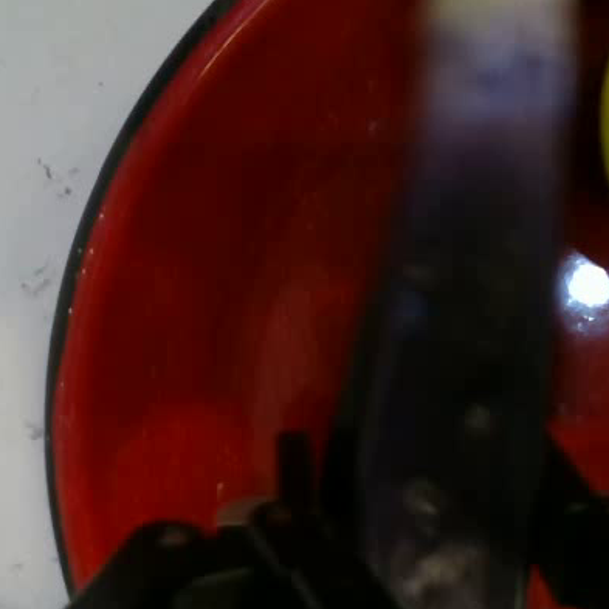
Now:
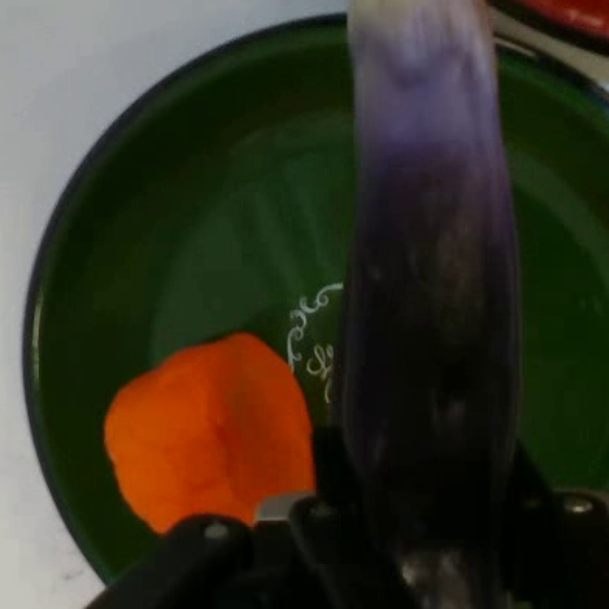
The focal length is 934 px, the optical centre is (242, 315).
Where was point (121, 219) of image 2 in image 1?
out of view
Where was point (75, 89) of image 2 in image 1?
out of view
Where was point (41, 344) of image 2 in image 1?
out of view
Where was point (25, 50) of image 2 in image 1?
out of view
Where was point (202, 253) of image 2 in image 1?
out of view
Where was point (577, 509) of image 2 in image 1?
on the gripper
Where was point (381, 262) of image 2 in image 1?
moved
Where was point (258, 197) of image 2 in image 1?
out of view
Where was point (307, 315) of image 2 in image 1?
out of view
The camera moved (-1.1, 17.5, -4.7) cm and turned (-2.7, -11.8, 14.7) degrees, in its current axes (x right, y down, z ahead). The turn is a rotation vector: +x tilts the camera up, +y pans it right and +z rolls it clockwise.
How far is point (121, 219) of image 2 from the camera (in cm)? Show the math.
Same point in image 1: out of view, so can't triangulate
Depth ≈ 31.2 cm
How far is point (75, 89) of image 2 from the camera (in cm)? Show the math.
Same point in image 1: out of view, so can't triangulate
Depth ≈ 33.2 cm
